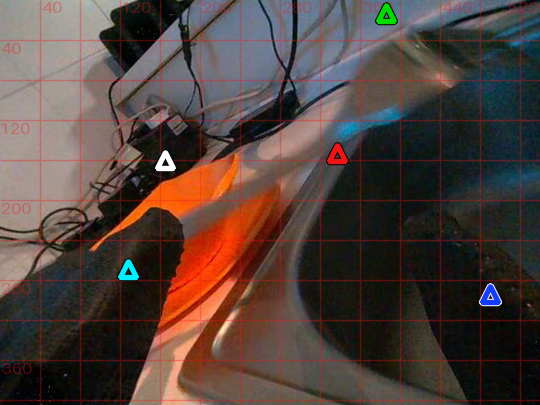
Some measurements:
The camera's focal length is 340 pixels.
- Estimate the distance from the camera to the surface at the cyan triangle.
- 0.068 meters
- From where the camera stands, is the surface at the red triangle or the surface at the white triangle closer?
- the surface at the red triangle
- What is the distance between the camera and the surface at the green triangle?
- 0.446 meters
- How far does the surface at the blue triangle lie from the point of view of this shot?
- 0.066 meters
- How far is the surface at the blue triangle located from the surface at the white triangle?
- 0.695 meters
